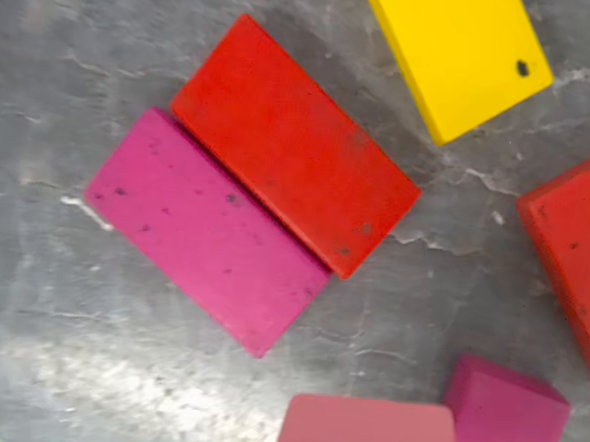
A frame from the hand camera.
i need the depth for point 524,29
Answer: Approx. 4.6 in
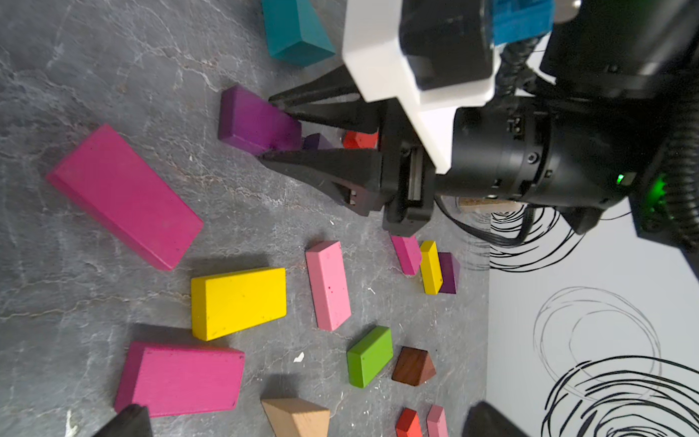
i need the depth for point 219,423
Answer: Approx. 7.2 in
